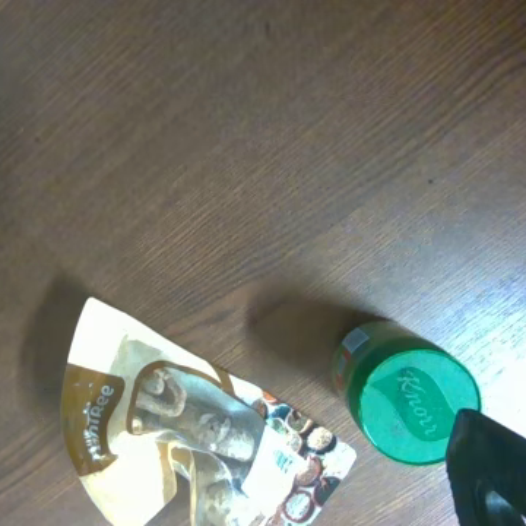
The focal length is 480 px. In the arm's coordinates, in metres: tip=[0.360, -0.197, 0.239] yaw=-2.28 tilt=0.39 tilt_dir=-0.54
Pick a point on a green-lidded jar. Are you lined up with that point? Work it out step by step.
Green-lidded jar: pixel (403, 385)
Where the gripper would land: (232, 293)
Error right in the image ≈ 0.094 m
Error up in the image ≈ -0.039 m
Image right, in the arm's axes = (cos(yaw), sin(yaw)) = (cos(-2.28), sin(-2.28)) = (-0.651, -0.759)
Image up, in the arm's axes = (-sin(yaw), cos(yaw)) = (0.759, -0.651)
Move = error right · image right + error up · image up = 0.094 · (-0.651, -0.759) + (-0.039) · (0.759, -0.651) = (-0.091, -0.046) m
New position = tip + move = (0.360, -0.197) + (-0.091, -0.046) = (0.269, -0.243) m
Distance to move = √((-0.091)² + (-0.046)²) = 0.102 m
Lined up (within 0.02 m)? 0.102 ≥ 0.02, so no
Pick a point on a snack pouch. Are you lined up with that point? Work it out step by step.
Snack pouch: pixel (162, 417)
Where the gripper would land: (232, 293)
Error right in the image ≈ -0.045 m
Error up in the image ≈ -0.078 m
Image right, in the arm's axes = (cos(yaw), sin(yaw)) = (cos(-2.28), sin(-2.28)) = (-0.651, -0.759)
Image up, in the arm's axes = (-sin(yaw), cos(yaw)) = (0.759, -0.651)
Move = error right · image right + error up · image up = -0.045 · (-0.651, -0.759) + (-0.078) · (0.759, -0.651) = (-0.030, 0.085) m
New position = tip + move = (0.360, -0.197) + (-0.030, 0.085) = (0.330, -0.112) m
Distance to move = √((-0.030)² + 0.085²) = 0.090 m
Lined up (within 0.02 m)? 0.090 ≥ 0.02, so no
